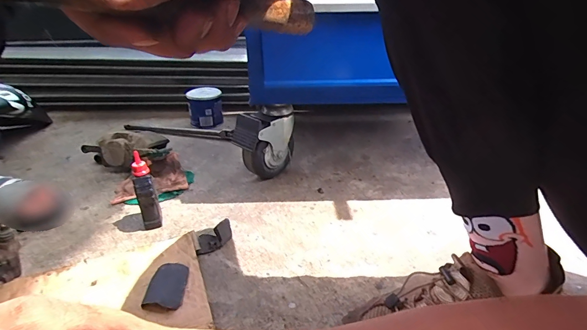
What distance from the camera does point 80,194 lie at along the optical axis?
72.3cm

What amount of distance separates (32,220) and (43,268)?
0.185m

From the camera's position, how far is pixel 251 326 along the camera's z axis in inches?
17.45

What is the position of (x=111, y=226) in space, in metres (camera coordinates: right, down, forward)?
(-0.329, 0.111, 0.627)

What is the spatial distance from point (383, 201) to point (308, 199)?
0.150m

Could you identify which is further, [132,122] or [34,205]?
[132,122]

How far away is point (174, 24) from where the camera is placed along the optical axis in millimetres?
177

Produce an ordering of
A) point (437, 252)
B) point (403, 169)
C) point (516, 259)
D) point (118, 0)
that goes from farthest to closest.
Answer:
1. point (403, 169)
2. point (437, 252)
3. point (516, 259)
4. point (118, 0)

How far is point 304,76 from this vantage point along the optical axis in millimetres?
623

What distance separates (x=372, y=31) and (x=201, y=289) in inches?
19.52

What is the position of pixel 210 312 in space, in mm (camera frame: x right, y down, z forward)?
(-109, 193, 455)

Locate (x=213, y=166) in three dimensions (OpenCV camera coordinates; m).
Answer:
(-0.190, 0.005, 0.824)

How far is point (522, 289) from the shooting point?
14.27 inches

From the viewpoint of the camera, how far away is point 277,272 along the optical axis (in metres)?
0.529

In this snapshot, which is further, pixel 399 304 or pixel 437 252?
pixel 437 252

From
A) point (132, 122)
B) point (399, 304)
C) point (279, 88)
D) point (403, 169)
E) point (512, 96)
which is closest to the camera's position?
point (512, 96)

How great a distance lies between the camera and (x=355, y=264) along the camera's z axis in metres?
0.542

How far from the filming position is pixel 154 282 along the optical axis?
48.6cm

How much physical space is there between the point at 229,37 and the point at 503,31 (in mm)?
201

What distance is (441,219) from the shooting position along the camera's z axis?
2.104ft

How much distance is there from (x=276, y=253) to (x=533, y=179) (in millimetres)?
376

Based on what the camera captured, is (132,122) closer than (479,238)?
No
